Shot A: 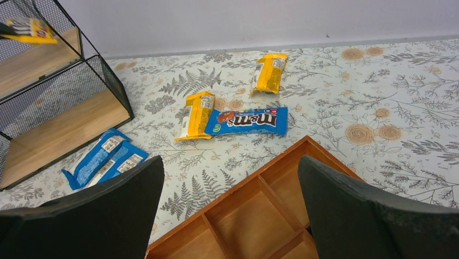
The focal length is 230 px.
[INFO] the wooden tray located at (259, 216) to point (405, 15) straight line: 46.8 centimetres.
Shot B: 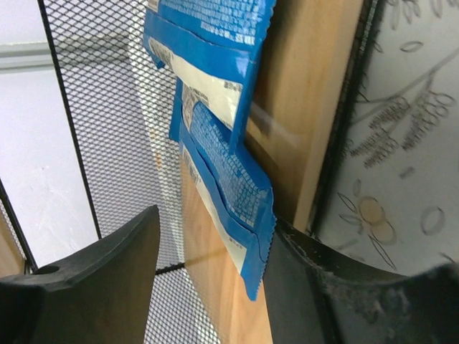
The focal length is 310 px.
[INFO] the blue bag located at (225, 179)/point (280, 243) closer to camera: Point (280, 243).
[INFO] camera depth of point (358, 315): 5.2 centimetres.
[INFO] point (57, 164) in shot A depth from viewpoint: 48.4 centimetres.
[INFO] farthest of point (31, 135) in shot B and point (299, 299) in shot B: Point (31, 135) in shot B.
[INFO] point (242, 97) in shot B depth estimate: 11.6 centimetres.
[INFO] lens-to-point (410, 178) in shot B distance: 9.7 centimetres.
